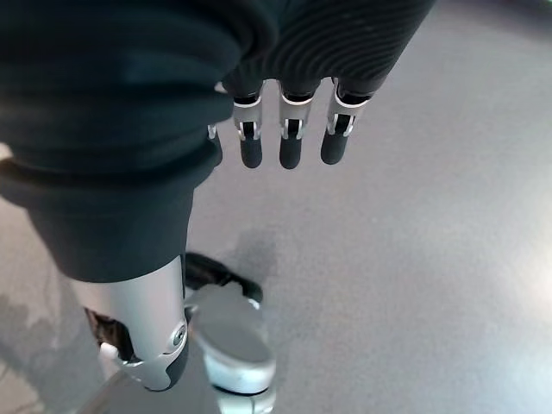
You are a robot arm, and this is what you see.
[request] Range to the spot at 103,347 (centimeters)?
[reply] ~10.6cm
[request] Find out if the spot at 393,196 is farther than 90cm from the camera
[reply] No
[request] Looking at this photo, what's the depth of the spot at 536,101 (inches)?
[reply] ~26.7in
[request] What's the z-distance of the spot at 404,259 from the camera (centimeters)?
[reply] ~57.5cm
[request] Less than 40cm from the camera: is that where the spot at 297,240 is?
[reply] No
